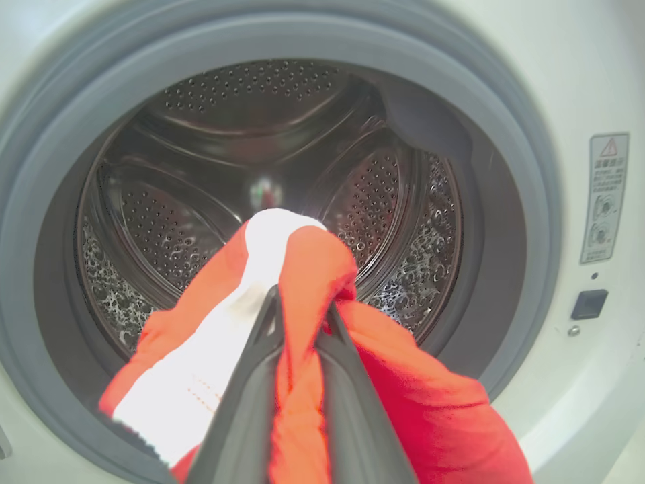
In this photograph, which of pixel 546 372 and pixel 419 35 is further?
pixel 546 372

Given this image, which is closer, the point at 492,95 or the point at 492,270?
the point at 492,95

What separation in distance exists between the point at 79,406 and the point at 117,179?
0.34m

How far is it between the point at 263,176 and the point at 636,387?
418 mm

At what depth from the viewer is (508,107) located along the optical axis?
0.528ft

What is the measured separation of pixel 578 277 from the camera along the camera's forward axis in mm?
204

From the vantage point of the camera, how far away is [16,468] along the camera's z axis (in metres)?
0.18

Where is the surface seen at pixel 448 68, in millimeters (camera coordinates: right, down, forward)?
(53, -74, 146)

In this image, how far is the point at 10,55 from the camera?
106 mm

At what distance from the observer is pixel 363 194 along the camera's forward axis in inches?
19.19

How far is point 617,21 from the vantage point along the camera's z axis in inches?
5.76

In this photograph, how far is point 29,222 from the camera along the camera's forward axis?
0.14m

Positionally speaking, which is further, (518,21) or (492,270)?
(492,270)

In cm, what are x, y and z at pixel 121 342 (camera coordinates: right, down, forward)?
(-15.8, 7.9, 24.1)

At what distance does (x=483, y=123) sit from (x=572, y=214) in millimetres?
79

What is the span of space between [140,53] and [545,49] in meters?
0.17

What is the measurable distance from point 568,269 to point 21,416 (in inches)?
13.24

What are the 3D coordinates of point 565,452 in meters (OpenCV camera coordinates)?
(0.190, 0.165, 0.256)

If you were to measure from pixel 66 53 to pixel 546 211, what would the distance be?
23.0 centimetres

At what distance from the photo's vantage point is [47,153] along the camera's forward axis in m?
0.13

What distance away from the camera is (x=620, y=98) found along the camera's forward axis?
16.4 cm
